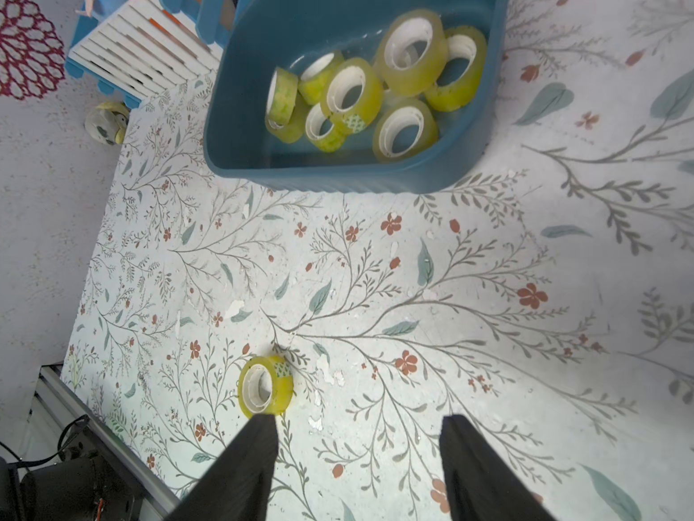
- Is the teal storage box seen at (285, 32) within a 90 centimeters straight-line reach from the fingertips of the gripper? Reply YES or NO.
- YES
- Would the fingers be to the right of the tape roll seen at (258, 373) in this picture? Reply YES or NO.
- YES
- On screen, relative to the teal storage box seen at (285, 32), is the tape roll up or down?
- down
